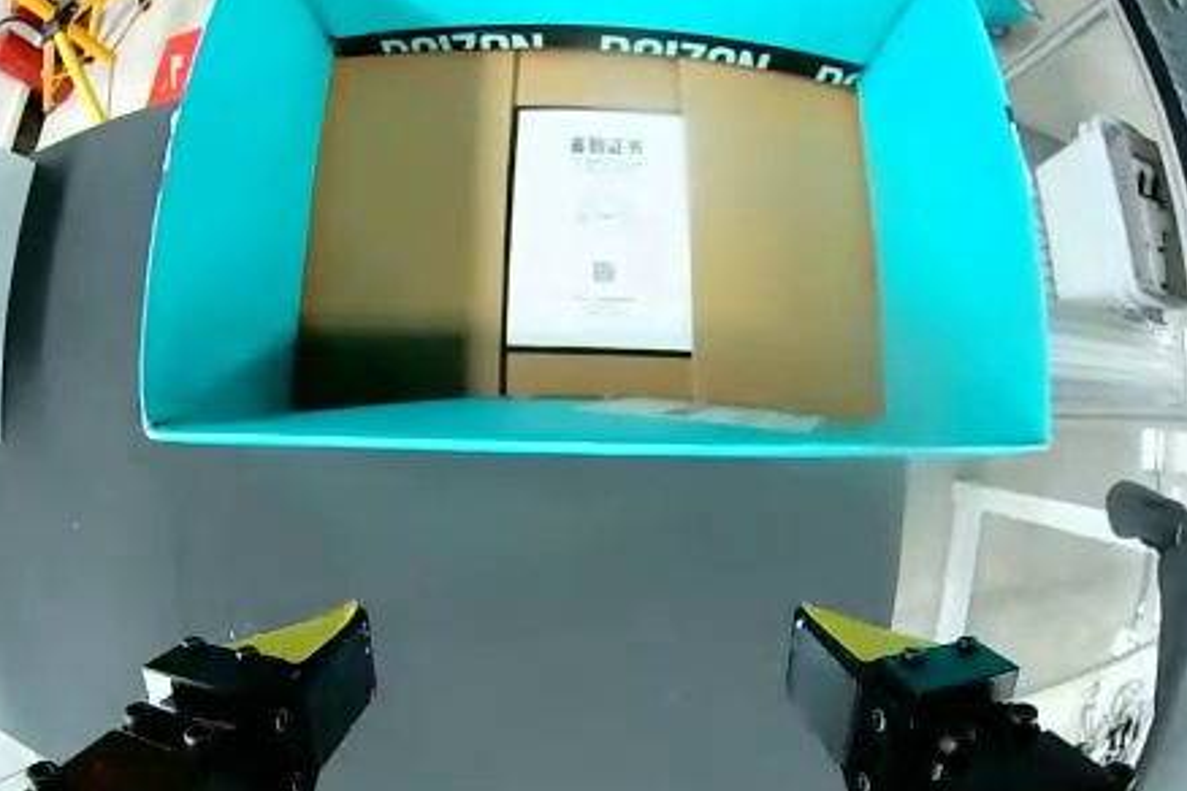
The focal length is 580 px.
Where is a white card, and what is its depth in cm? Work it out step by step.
Position in the image: (597, 188)
Endpoints: (510, 230), (689, 230)
Apparent size = 689 − 510 = 179 px
Actual size ≈ 11.3 cm
Depth = focal length × actual size ÷ apparent size = 580 × 11.3 ÷ 179 = 36.6 cm
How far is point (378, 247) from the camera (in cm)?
34.3
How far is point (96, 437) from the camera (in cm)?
34.5
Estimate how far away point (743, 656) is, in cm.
35.6
